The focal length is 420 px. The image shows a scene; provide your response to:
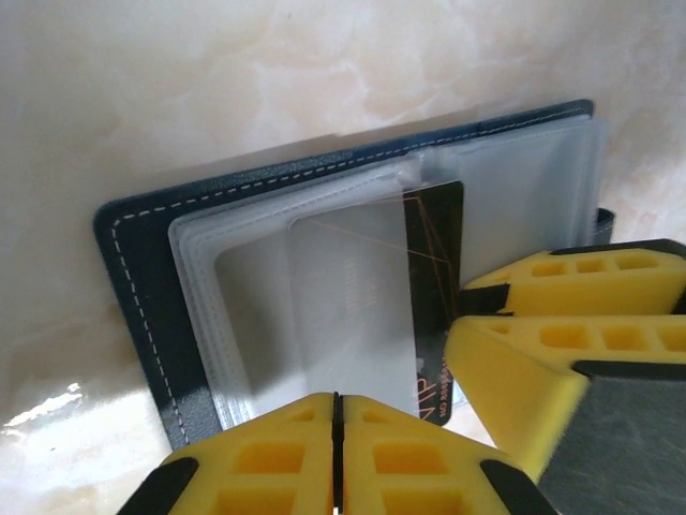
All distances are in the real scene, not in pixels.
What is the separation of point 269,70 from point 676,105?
0.198 meters

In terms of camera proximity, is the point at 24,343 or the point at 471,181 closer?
the point at 24,343

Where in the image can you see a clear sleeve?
(354, 299)

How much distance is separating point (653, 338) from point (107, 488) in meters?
0.130

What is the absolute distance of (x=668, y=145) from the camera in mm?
197

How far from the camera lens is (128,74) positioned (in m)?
0.076

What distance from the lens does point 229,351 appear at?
0.100m

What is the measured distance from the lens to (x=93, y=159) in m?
0.077

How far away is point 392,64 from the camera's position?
10.5 cm

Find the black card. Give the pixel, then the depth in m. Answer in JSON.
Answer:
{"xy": [434, 279], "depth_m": 0.123}

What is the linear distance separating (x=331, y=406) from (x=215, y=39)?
7.5 cm

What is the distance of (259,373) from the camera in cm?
10.6

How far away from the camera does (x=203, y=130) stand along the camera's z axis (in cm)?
8.6

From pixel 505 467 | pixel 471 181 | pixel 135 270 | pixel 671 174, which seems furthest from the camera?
pixel 671 174

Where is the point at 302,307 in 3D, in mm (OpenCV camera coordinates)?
(-8, 12, 107)

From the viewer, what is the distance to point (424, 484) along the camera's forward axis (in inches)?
2.28

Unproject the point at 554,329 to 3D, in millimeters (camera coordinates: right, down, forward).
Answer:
(54, 17, 103)

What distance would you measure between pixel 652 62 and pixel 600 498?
16.6 centimetres
